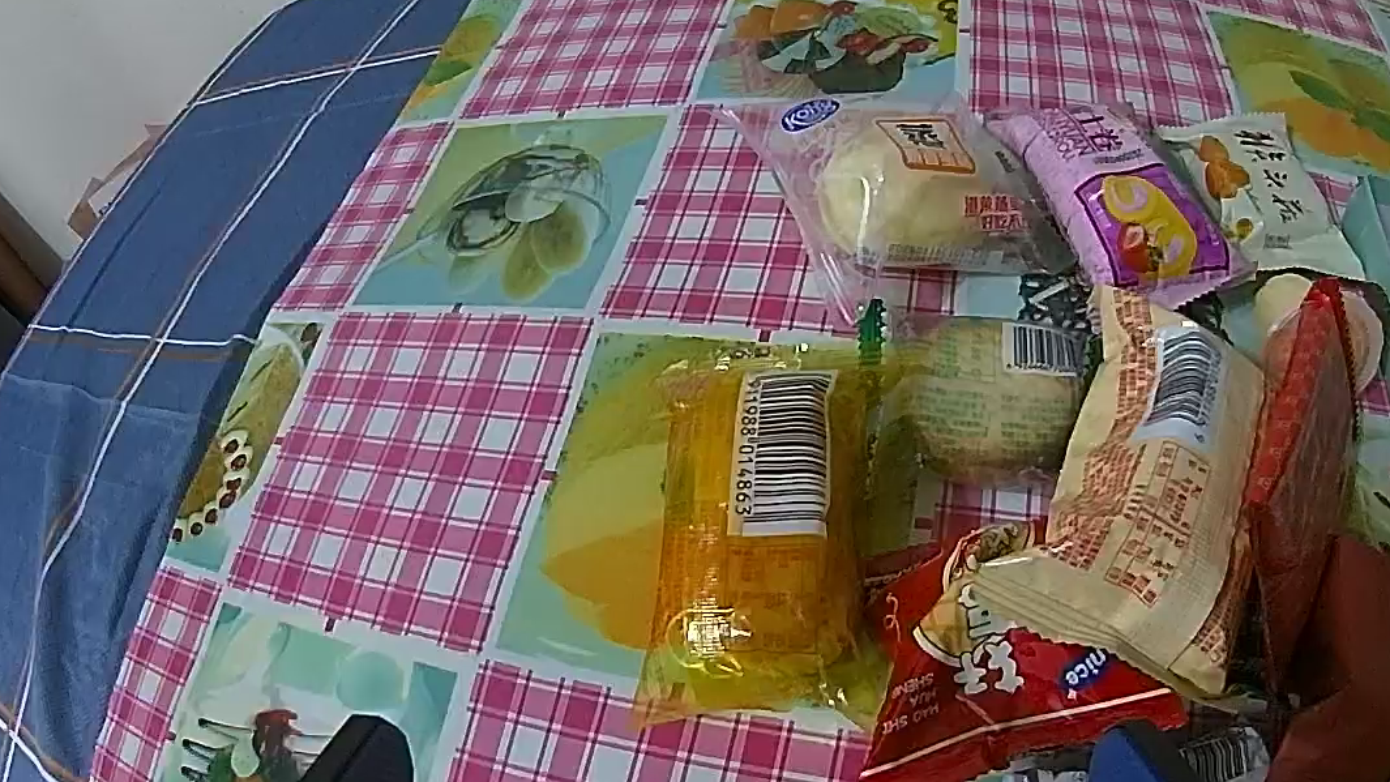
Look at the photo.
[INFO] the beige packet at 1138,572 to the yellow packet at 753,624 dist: 87 millimeters
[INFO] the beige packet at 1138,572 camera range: 150 millimeters
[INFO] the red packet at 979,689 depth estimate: 167 millimeters
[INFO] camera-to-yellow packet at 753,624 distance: 184 millimeters
